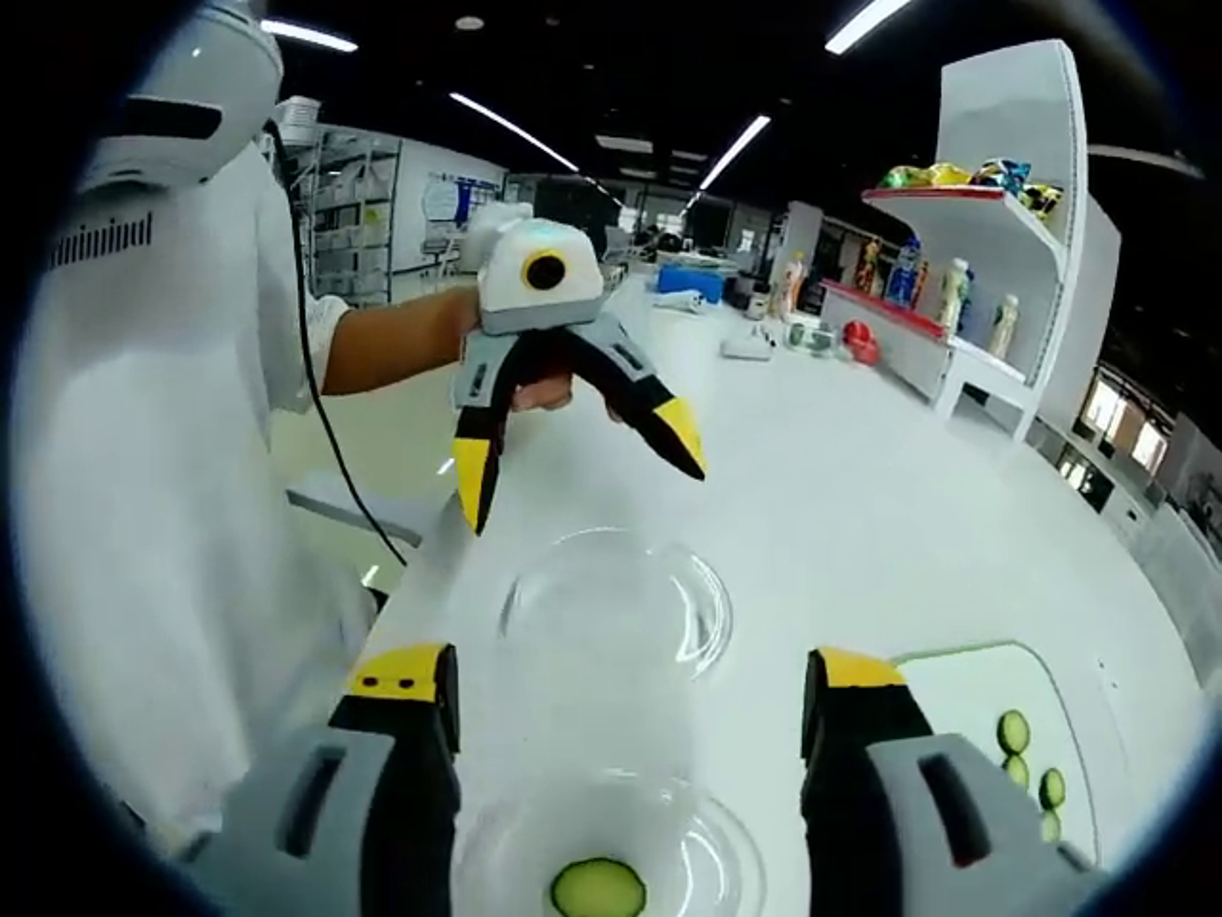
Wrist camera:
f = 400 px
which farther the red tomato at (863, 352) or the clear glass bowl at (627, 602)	the red tomato
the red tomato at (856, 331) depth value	79.8 cm
